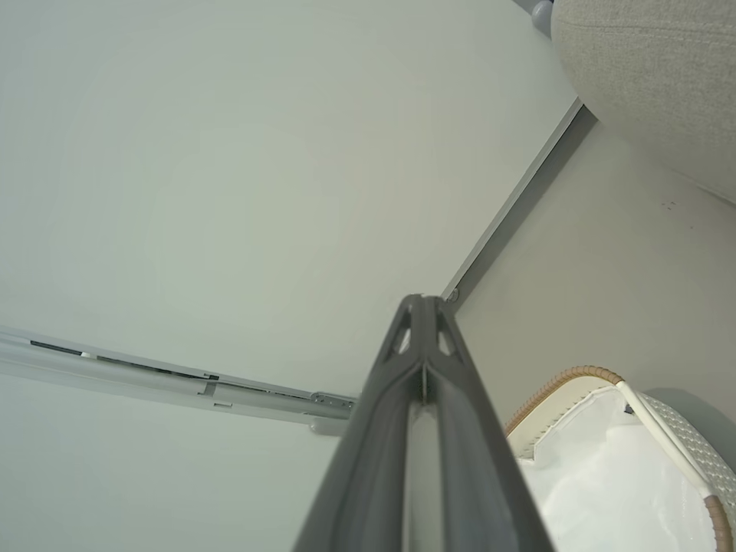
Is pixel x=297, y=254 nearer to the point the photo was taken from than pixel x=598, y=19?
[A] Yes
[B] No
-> [B] No
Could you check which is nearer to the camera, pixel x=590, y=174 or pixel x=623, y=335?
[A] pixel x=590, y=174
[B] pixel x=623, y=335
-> [B] pixel x=623, y=335
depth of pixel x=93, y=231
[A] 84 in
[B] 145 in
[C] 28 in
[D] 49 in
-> [C] 28 in
